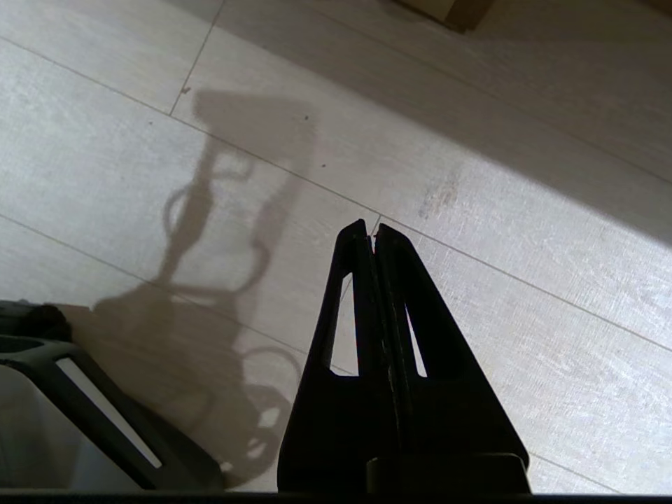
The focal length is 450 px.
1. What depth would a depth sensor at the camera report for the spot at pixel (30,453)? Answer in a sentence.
The spot at pixel (30,453) has a depth from the camera of 31.3 cm.
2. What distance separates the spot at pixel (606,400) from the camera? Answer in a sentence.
In camera coordinates, the spot at pixel (606,400) has a depth of 58.8 cm.
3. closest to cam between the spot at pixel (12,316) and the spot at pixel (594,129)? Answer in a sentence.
Of the spot at pixel (12,316) and the spot at pixel (594,129), nearest the camera position is the spot at pixel (12,316).
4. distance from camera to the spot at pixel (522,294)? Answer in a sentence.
The camera is separated from the spot at pixel (522,294) by 57.9 cm.
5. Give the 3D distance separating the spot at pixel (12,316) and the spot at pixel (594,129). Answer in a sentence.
A string stretched from the spot at pixel (12,316) to the spot at pixel (594,129) would measure 70.9 cm.
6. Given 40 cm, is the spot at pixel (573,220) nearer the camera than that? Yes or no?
No.
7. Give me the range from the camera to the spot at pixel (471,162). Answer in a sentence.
Along the camera's viewing axis, the spot at pixel (471,162) is 57.4 cm out.
